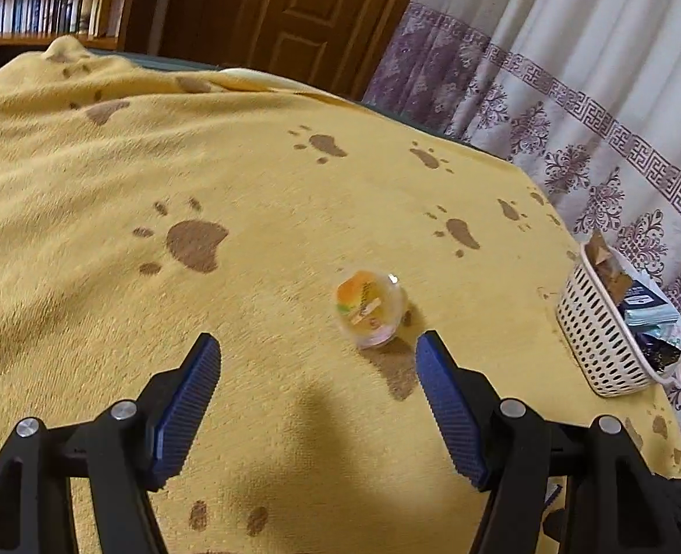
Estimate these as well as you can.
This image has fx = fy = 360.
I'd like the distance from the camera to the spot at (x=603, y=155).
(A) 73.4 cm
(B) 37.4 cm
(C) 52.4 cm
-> (C)
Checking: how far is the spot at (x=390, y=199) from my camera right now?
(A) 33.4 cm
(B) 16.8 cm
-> (A)
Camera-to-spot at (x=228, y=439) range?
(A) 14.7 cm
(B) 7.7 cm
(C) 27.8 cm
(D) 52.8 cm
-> (A)
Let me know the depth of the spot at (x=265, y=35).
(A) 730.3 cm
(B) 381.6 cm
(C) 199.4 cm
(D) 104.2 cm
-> (D)
